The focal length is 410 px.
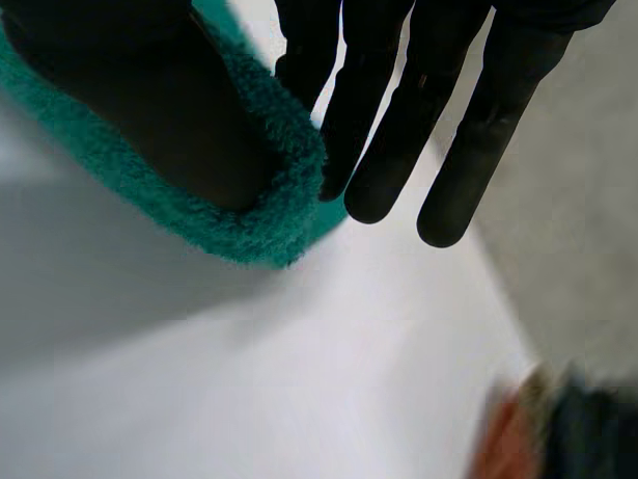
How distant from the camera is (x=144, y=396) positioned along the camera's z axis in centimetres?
14.0

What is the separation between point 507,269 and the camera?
632 millimetres

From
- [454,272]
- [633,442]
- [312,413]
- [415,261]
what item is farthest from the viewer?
[454,272]

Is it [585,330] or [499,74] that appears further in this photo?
[585,330]

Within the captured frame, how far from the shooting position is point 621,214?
0.547 meters

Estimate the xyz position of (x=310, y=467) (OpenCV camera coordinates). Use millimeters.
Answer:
(-4, 102, 183)

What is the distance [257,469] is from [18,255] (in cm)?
11.7

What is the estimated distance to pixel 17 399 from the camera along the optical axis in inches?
4.43

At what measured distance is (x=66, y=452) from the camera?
4.58 inches

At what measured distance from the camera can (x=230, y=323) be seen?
0.181 metres

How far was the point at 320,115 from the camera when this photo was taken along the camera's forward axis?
0.341 meters

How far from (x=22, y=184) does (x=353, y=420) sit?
18.4 centimetres

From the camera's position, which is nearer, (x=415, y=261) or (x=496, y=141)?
(x=496, y=141)

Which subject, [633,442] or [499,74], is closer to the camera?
[499,74]

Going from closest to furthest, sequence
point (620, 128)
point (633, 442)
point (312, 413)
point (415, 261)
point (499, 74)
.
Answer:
point (499, 74)
point (312, 413)
point (633, 442)
point (415, 261)
point (620, 128)

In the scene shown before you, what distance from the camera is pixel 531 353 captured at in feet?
1.941

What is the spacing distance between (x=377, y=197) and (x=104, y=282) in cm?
10.0

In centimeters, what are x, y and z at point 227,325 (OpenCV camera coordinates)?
(-4.0, 3.8, 17.9)

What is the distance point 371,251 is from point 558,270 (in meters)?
0.420

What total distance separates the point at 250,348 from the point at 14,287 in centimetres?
9.4

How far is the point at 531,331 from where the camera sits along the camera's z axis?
626 millimetres

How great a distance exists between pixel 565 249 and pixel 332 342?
1.639 ft

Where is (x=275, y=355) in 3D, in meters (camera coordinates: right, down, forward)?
(-0.021, 0.055, 0.194)
